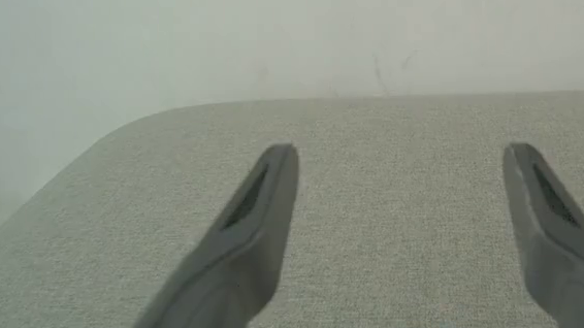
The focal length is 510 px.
Is point x=37, y=27 less than 400 millimeters out from the lens? (yes/no) -> No.
What depth would a depth sensor at the camera report for point x=356, y=199? -> 332 millimeters.
Tell which is farther away: point x=472, y=13 or point x=191, y=37. -> Point x=191, y=37.
please estimate depth for point x=119, y=271 -> 339 millimeters.
